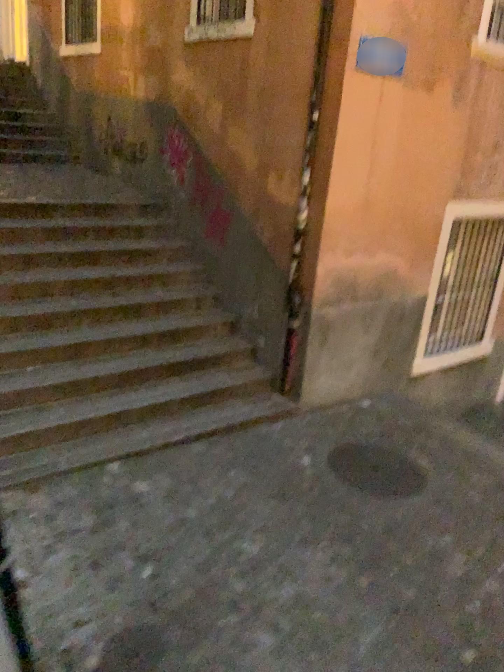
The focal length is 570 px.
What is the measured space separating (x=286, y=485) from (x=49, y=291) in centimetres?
264

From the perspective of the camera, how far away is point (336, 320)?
4855 mm

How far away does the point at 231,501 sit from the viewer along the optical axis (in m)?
3.56

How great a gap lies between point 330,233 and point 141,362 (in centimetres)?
182

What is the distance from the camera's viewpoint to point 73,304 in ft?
15.5

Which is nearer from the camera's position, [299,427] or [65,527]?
[65,527]

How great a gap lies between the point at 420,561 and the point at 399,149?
3.17 metres

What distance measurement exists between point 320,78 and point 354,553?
3230 mm

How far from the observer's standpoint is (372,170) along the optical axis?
178 inches

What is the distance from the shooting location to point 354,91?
13.6 feet

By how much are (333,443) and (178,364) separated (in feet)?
4.78

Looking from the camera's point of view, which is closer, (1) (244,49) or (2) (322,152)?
(2) (322,152)

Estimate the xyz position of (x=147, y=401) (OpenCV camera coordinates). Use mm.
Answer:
(-791, 555, 4297)

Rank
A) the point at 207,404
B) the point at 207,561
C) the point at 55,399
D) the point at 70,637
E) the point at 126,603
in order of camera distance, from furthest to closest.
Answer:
the point at 207,404 → the point at 55,399 → the point at 207,561 → the point at 126,603 → the point at 70,637

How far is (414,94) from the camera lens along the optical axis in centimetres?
461

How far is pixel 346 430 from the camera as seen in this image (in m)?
4.57

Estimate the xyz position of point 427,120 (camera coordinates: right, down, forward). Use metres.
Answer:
(1.52, -1.79, 4.86)

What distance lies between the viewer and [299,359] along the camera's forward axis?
4840mm

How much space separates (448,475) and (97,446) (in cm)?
252

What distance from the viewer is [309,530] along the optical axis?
3.38 m

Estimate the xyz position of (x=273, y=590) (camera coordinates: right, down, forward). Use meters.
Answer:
(0.11, 1.34, 2.89)

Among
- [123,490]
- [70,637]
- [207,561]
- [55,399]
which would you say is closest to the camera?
[70,637]

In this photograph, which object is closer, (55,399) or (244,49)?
(55,399)
